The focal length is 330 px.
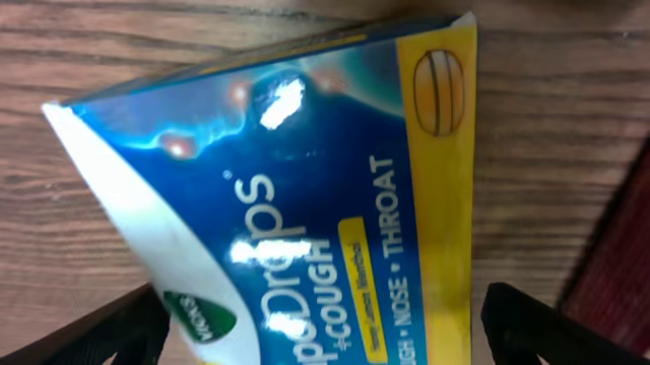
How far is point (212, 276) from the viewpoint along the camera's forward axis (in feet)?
0.25

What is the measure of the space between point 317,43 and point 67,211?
0.345ft

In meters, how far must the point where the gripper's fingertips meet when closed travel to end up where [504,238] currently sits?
0.06

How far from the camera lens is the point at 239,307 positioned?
0.263 ft

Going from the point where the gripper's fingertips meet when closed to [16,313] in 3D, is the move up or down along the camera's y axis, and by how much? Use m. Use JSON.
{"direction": "down", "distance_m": 0.022}

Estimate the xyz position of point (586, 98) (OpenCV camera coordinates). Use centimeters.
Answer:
(6.7, -2.1, 8.2)

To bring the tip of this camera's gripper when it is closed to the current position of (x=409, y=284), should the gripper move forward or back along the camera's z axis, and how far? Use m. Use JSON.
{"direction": "back", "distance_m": 0.021}

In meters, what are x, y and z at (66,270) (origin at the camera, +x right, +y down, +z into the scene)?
(-0.098, 0.034, 0.126)

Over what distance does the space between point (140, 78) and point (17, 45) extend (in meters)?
0.03

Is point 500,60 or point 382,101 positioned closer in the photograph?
point 382,101

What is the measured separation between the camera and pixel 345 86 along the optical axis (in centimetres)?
5.6

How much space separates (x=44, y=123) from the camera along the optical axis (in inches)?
3.83

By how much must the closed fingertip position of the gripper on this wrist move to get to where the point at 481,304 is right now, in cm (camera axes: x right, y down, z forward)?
(5.7, 0.9, 2.2)

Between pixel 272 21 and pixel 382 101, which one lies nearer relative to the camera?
pixel 382 101

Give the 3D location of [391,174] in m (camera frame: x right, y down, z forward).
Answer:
(0.013, -0.001, 0.062)

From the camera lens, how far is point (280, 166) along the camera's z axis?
2.48 inches

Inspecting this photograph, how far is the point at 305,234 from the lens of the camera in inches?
2.72

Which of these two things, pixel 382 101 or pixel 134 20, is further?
pixel 134 20

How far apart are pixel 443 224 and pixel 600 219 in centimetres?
6.7

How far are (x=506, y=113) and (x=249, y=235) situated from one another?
0.234 ft

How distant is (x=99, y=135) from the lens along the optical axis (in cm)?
6.5

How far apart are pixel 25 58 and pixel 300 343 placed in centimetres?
10.6

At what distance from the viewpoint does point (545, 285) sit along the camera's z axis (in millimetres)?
110

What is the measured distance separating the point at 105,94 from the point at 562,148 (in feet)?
0.37

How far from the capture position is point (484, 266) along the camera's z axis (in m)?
0.11
